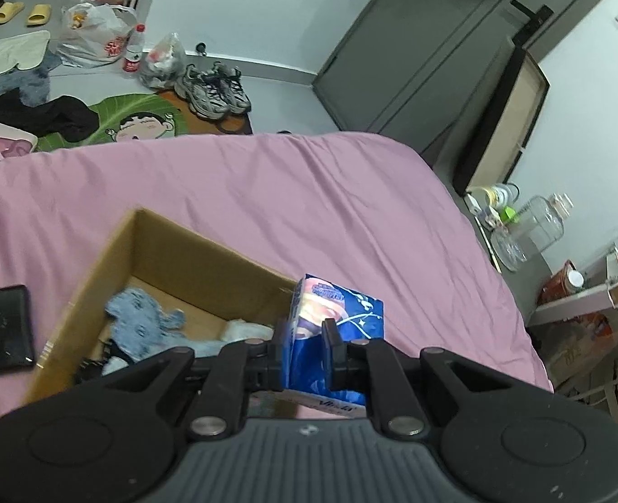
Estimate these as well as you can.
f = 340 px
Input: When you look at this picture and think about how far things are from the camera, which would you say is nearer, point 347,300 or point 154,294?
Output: point 347,300
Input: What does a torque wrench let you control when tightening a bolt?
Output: How much turning force is applied.
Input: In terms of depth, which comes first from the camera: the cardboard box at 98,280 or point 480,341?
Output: cardboard box at 98,280
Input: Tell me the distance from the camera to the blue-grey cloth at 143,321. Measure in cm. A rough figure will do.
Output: 23
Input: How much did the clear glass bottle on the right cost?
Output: Can't tell from the photo.
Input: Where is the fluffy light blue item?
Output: The fluffy light blue item is inside the open cardboard box.
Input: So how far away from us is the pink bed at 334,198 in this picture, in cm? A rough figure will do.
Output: 45
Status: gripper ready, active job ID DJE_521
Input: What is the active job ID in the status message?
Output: The active job ID is DJE_521.
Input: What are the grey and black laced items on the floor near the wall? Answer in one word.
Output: Shoes
